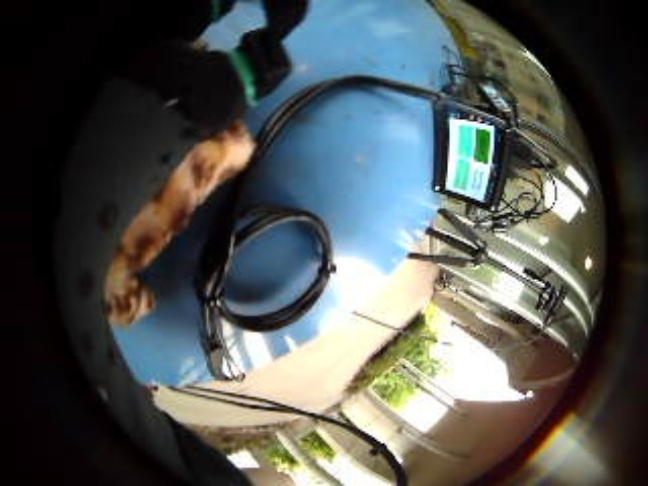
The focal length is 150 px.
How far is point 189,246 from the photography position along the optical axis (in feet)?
0.18
